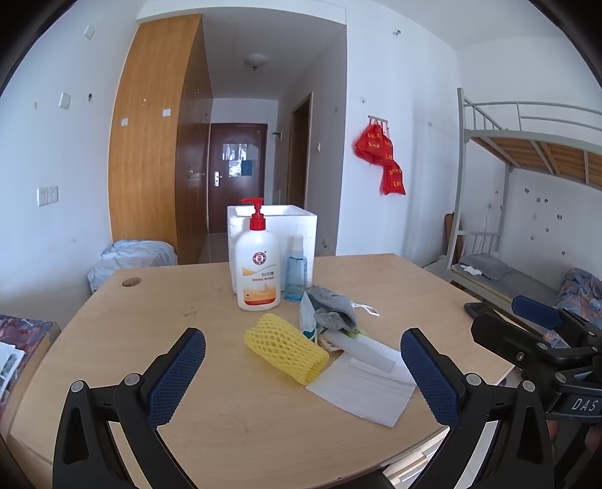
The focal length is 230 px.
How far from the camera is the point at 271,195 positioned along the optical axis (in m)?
4.117

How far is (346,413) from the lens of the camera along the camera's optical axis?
21.4 centimetres

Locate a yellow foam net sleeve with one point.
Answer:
(285, 348)

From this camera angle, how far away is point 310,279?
0.506 m

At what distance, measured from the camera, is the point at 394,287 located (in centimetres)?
53.1

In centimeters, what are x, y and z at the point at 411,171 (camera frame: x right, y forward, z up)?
(102.3, 187.7, 84.2)

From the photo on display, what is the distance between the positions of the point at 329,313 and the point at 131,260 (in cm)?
144.3

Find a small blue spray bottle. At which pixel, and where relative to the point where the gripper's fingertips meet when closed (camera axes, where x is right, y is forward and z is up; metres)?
(296, 268), offset (-0.011, 0.306, 0.022)

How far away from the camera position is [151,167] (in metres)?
1.328

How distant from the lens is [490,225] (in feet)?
5.996

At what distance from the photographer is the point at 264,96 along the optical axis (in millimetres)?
3301

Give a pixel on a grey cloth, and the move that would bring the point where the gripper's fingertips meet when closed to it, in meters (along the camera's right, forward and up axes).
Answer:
(335,310), offset (0.051, 0.218, -0.039)

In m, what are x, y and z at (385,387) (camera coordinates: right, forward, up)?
(0.103, 0.244, -0.156)

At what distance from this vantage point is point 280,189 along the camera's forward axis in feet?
11.728

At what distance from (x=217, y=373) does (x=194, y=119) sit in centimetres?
248.6

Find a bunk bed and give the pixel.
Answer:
(515,147)

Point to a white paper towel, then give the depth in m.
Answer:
(363, 387), 0.249 m

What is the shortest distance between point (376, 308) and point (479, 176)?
250.3cm

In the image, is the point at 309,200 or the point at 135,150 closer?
the point at 135,150

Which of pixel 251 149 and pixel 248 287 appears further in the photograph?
pixel 251 149

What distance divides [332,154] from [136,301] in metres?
1.865

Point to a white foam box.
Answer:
[280,229]

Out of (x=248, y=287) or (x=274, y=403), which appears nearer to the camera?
(x=274, y=403)
